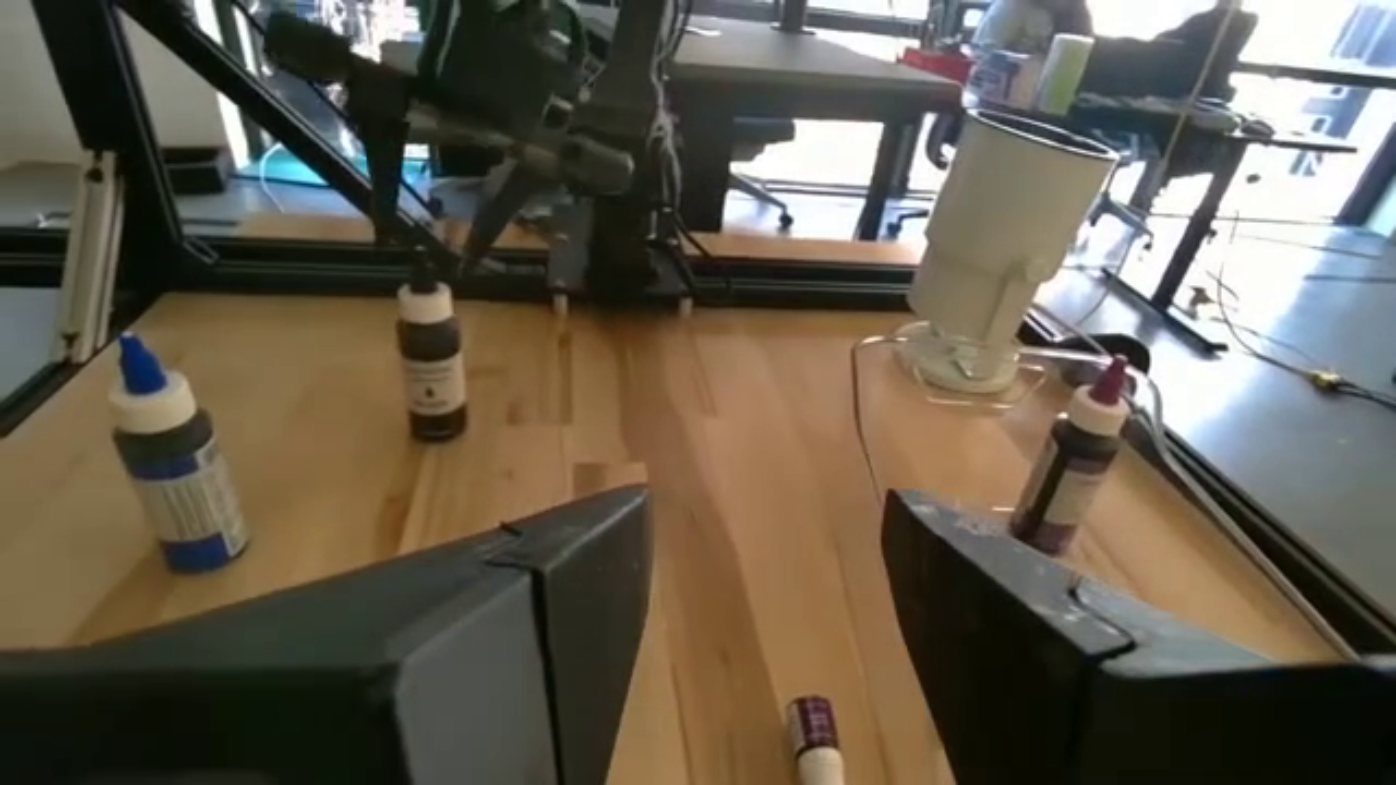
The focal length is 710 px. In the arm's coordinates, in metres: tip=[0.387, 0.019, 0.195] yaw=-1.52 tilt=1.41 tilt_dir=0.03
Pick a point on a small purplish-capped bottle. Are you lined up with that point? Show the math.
Small purplish-capped bottle: at (812, 738)
Spot straight below the gripper: below the picture
Error right in the picture ≈ 0.044 m
Error up in the picture ≈ 0.091 m
Picture right, in the arm's axes = (cos(yaw), sin(yaw)) = (cos(-1.52), sin(-1.52)) = (0.051, -0.999)
Picture up, in the arm's axes = (-sin(yaw), cos(yaw)) = (0.999, 0.051)
Move = error right · picture right + error up · picture up = 0.044 · (0.051, -0.999) + 0.091 · (0.999, 0.051) = (0.093, -0.039) m
Goal = tip + move = (0.387, 0.019) + (0.093, -0.039) = (0.480, -0.020) m
Length of the move = √(0.093² + (-0.039)²) = 0.101 m
Lined up (within 0.02 m)? 0.101 ≥ 0.02, so no
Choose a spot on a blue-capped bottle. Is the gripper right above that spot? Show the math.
Blue-capped bottle: at (177, 467)
Spot straight below the gripper: below the picture
Error right in the picture ≈ -0.231 m
Error up in the picture ≈ 0.162 m
Picture right, in the arm's axes = (cos(yaw), sin(yaw)) = (cos(-1.52), sin(-1.52)) = (0.051, -0.999)
Picture up, in the arm's axes = (-sin(yaw), cos(yaw)) = (0.999, 0.051)
Move = error right · picture right + error up · picture up = -0.231 · (0.051, -0.999) + 0.162 · (0.999, 0.051) = (0.150, 0.239) m
Goal = tip + move = (0.387, 0.019) + (0.150, 0.239) = (0.537, 0.258) m
Length of the move = √(0.150² + 0.239²) = 0.282 m
Lined up (within 0.02 m)? 0.282 ≥ 0.02, so no
